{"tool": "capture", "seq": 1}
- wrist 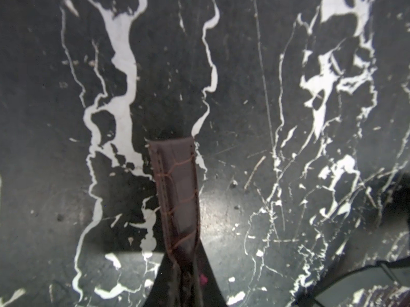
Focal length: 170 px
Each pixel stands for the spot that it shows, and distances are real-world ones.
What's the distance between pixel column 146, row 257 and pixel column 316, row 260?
About 4.6 inches.
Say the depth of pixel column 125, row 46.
About 2.5 inches.
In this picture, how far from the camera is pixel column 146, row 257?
About 3.6 inches.
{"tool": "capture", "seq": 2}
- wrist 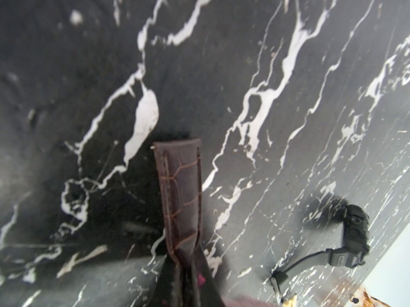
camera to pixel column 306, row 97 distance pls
About 4.1 inches.
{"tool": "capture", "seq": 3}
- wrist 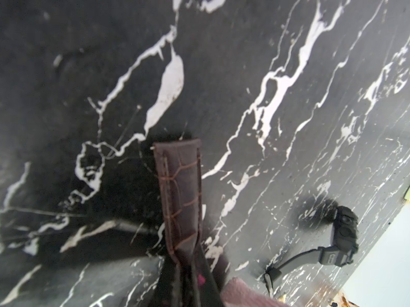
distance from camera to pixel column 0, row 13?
About 1.2 inches.
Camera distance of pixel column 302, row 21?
About 3.2 inches.
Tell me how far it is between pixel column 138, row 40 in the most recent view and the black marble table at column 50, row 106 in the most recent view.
About 1.2 inches.
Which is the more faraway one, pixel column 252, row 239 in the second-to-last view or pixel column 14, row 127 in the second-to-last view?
Pixel column 252, row 239 in the second-to-last view.
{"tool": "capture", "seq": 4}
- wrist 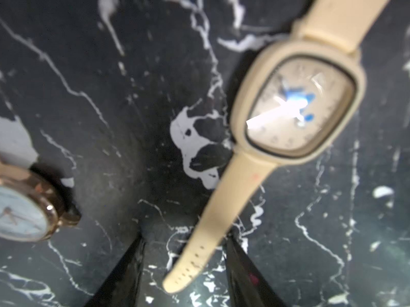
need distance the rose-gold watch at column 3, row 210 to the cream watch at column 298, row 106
About 4.9 inches.
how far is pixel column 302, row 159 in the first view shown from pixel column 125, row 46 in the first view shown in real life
About 4.0 inches.
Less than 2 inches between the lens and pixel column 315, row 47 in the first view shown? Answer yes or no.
No.
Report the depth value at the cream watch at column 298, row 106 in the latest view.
About 2.4 inches.
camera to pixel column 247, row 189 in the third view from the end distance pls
About 4.3 inches.
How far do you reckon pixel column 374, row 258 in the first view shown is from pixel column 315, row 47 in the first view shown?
About 6.2 inches.
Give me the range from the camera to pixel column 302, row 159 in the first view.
About 4.0 inches.
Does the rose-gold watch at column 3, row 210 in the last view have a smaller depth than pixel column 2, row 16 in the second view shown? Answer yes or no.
No.
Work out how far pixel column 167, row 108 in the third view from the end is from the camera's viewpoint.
About 2.5 inches.
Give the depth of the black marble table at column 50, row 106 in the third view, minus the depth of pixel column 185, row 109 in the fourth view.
-0.9 inches.
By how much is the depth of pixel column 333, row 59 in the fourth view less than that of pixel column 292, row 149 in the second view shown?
2.5 inches.
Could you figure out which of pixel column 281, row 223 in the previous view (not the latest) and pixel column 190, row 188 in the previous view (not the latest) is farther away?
Pixel column 281, row 223 in the previous view (not the latest).
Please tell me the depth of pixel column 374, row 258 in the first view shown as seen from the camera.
About 5.8 inches.
